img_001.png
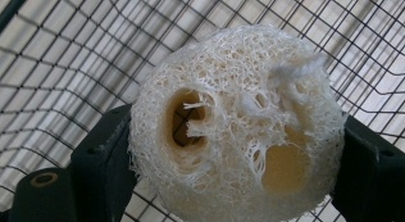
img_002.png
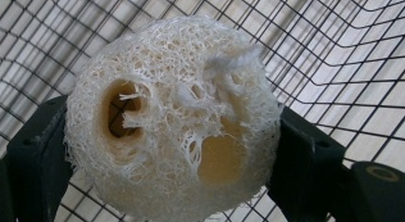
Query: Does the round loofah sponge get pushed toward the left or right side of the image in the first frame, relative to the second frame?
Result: right
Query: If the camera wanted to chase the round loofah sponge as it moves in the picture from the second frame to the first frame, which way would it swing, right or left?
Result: right
